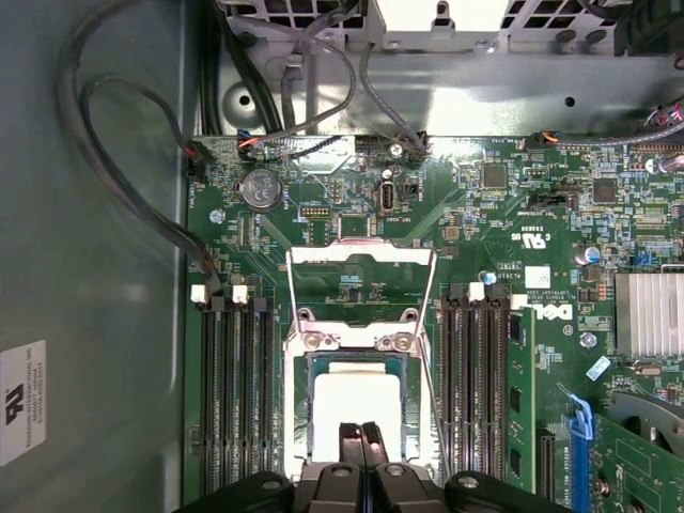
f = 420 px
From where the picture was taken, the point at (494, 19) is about 14.4cm away.
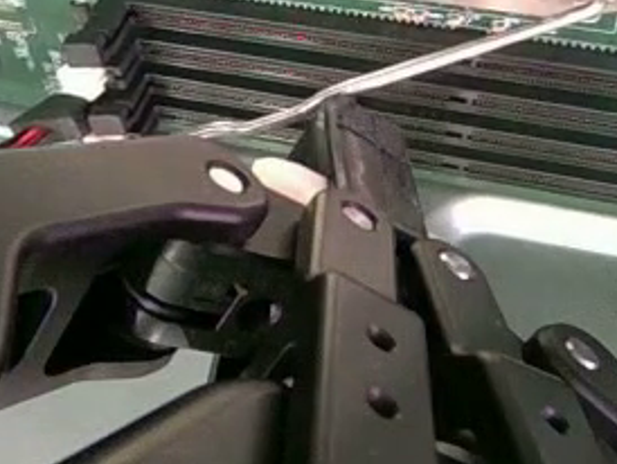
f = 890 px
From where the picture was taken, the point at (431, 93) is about 17.8cm away.
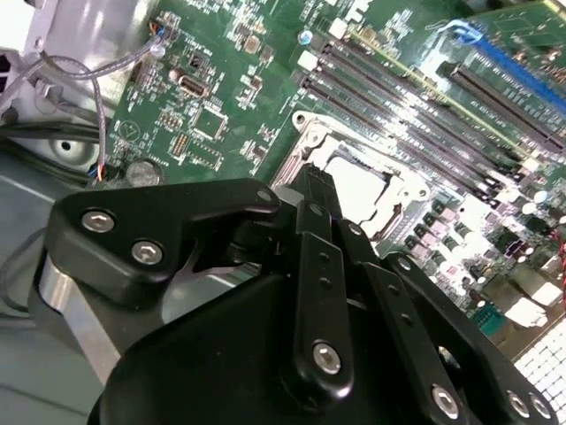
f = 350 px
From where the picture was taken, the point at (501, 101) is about 20.0cm away.
